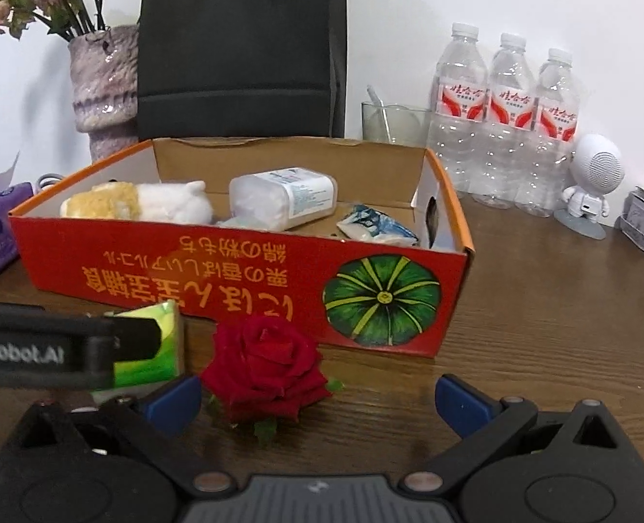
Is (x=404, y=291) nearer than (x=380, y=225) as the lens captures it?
Yes

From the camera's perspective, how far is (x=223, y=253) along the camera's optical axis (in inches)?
7.06

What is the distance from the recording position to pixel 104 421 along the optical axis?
7.1cm

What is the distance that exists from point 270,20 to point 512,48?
28.2 cm

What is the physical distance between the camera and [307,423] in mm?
157

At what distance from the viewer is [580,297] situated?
254mm

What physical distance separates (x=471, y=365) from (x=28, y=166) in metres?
0.941

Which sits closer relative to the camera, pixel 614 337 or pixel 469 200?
pixel 614 337

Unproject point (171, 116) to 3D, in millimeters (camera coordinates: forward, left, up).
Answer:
(390, 183, 181)

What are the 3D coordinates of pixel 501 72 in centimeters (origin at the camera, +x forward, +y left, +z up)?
(35.0, -21.3, 23.2)

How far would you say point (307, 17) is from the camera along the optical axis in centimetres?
30.5

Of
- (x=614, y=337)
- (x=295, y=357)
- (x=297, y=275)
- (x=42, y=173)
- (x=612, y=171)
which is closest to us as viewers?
(x=295, y=357)

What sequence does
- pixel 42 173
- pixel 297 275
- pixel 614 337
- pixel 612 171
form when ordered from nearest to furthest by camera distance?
pixel 297 275 → pixel 614 337 → pixel 612 171 → pixel 42 173

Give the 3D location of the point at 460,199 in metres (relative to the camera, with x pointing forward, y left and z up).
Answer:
(0.434, -0.177, 0.082)

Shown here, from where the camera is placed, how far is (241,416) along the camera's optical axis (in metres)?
0.143

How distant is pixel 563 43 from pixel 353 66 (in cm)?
29.3

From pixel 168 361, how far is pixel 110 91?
1.368 ft

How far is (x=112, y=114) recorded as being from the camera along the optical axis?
401 mm

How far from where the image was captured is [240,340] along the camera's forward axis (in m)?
0.157

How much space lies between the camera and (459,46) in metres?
0.350

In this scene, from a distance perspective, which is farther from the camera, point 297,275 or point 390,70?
point 390,70

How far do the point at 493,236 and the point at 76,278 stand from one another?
0.379 metres

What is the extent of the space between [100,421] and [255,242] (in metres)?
0.114
